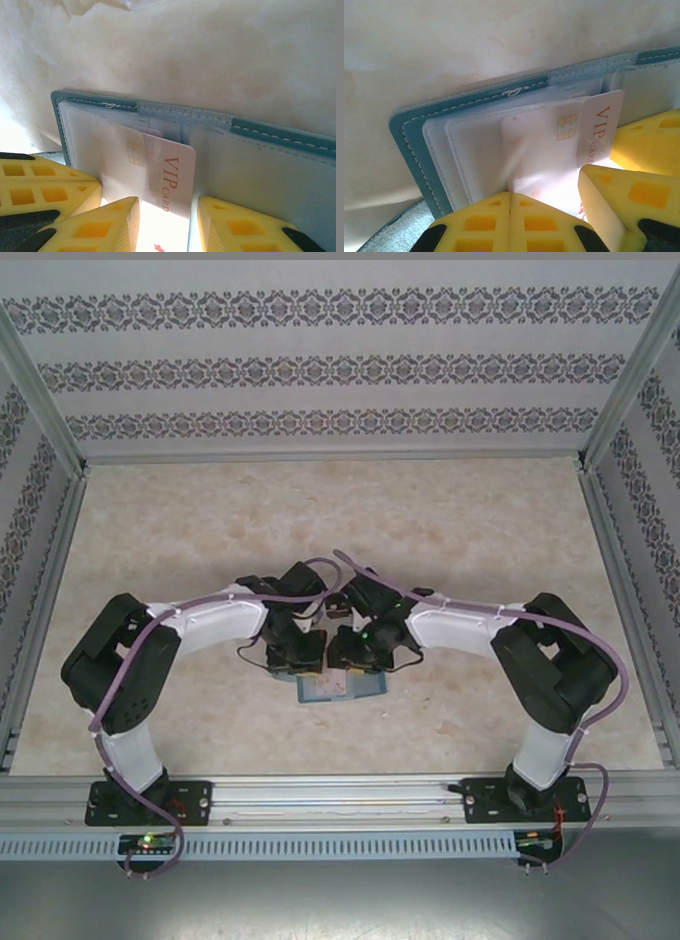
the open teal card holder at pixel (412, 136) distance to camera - 6.9 cm
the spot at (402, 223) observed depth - 8.6 cm
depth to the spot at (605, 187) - 7.0 cm
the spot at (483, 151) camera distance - 7.6 cm
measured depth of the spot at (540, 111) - 7.7 cm
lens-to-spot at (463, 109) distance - 7.2 cm
